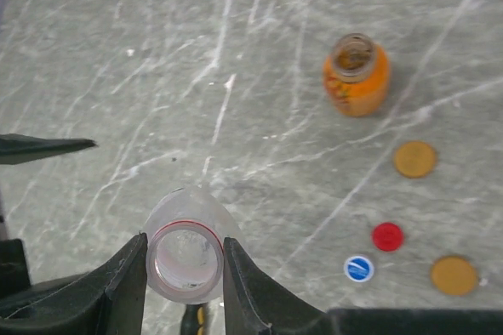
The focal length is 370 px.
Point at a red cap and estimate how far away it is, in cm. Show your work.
Position in the image: (387, 235)
Edges: (377, 247), (398, 226)
Apparent size = √((398 − 377)² + (247 − 226)²) = 30 px
True size ≈ 3.2 cm
Distance = focal length × true size / apparent size = 370 × 3.2 / 30 = 39.5 cm
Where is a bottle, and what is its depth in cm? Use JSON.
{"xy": [357, 70], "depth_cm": 32.6}
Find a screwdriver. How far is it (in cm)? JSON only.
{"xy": [194, 320], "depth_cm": 48.7}
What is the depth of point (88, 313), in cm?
7.2
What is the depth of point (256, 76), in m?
0.481
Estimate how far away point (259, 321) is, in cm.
6.5
